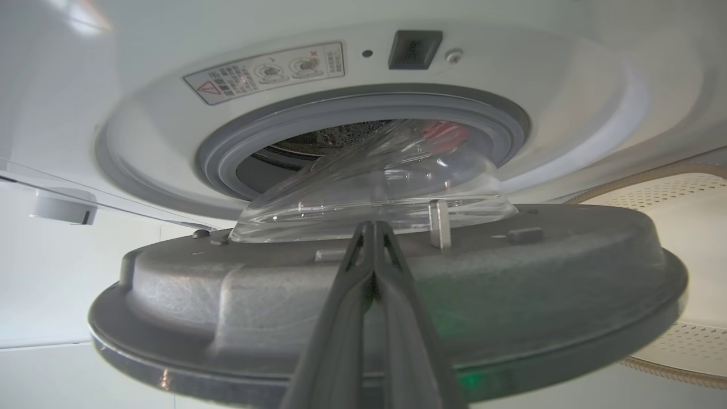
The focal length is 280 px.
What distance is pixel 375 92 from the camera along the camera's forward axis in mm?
145

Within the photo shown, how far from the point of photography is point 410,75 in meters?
0.13

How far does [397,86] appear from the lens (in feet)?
0.46
